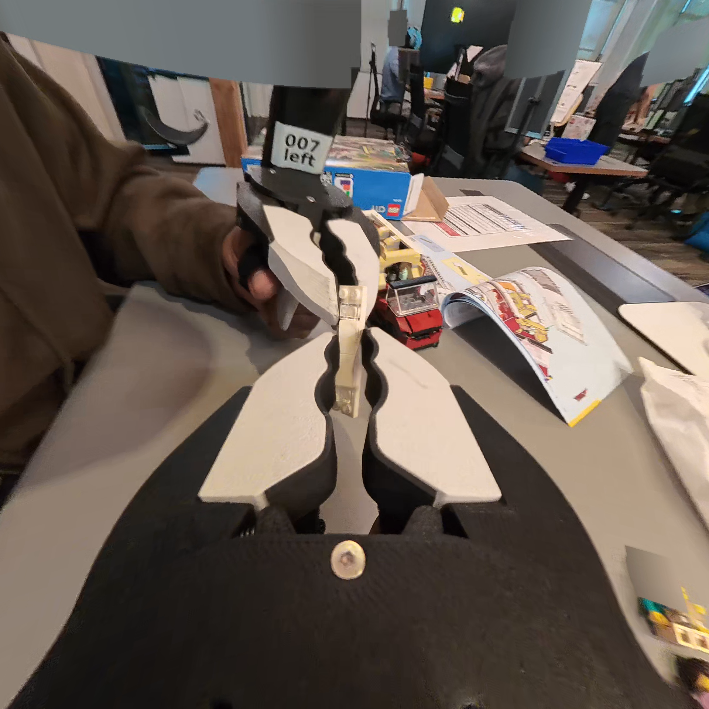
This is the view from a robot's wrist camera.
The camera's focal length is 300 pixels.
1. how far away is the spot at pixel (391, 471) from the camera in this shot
6.9 cm
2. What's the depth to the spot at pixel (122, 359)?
26.0 cm
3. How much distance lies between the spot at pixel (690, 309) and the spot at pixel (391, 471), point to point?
54.3 cm
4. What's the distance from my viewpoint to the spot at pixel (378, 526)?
18.4 cm
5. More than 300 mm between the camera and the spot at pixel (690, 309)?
yes
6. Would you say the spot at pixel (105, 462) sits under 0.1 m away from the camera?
no
